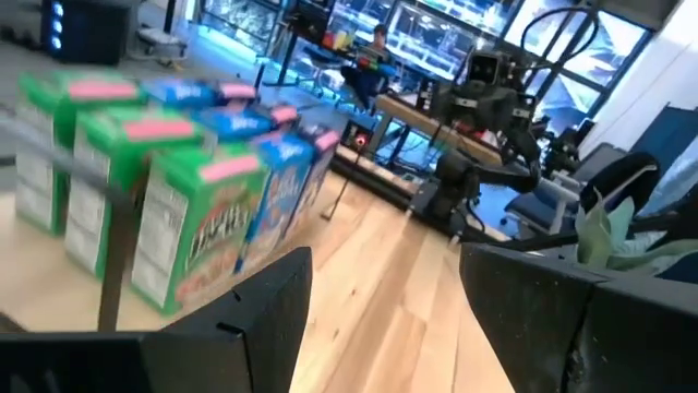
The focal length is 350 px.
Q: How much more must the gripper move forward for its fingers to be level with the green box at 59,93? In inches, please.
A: The green box at 59,93: 6.1 in.
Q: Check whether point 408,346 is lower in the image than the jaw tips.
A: Yes.
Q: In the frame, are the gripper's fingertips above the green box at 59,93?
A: No.
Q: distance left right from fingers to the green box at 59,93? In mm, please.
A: Best guess: 214 mm left.
